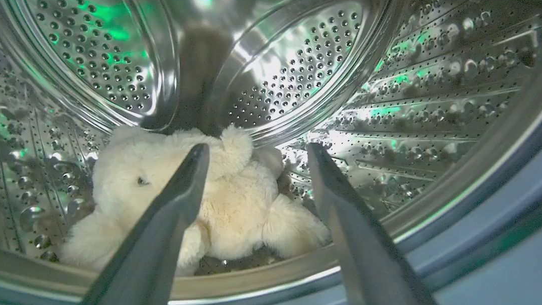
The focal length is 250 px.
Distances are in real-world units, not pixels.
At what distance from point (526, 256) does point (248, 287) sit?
0.524ft

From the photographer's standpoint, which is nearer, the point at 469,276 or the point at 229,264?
the point at 469,276

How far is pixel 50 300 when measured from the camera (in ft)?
0.428

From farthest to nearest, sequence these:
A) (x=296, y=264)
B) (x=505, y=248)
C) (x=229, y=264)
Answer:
(x=229, y=264) > (x=296, y=264) > (x=505, y=248)

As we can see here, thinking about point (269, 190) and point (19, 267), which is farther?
point (269, 190)

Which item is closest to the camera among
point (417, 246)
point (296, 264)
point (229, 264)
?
point (417, 246)

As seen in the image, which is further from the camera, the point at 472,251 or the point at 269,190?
the point at 269,190

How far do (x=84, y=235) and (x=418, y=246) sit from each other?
0.223 m

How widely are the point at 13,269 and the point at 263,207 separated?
18.0 centimetres

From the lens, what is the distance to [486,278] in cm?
12.5

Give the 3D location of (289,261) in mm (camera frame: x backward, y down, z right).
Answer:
(-201, 86, 14)

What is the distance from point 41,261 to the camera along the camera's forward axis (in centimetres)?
13.9

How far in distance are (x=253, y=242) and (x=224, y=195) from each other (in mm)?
53

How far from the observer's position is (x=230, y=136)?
0.229 m

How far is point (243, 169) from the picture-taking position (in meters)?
0.249

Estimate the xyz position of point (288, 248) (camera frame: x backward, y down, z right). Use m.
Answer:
(-0.228, 0.087, 0.015)

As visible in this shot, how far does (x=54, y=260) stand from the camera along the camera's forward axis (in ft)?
0.496

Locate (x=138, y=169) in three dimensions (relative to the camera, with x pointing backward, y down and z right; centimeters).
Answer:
(-19.7, 1.4, -10.8)

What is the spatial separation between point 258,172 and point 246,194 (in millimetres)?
26

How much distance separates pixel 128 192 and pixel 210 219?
0.076 m

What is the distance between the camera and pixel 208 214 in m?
0.231

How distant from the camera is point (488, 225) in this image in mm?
131

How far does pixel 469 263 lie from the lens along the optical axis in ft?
0.435
